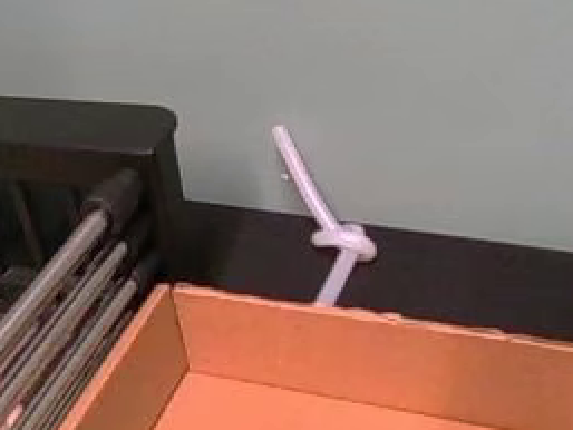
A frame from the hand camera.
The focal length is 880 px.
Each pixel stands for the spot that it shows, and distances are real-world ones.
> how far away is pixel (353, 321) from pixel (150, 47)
17.1 cm
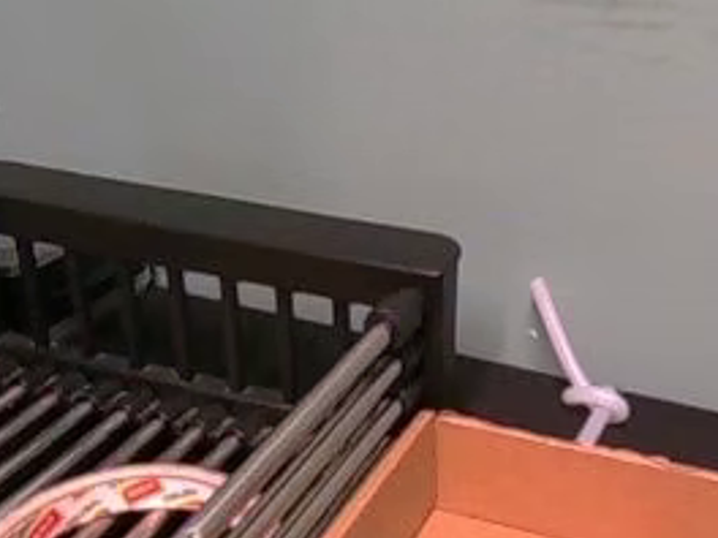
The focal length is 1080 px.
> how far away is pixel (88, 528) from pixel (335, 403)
10.6 cm
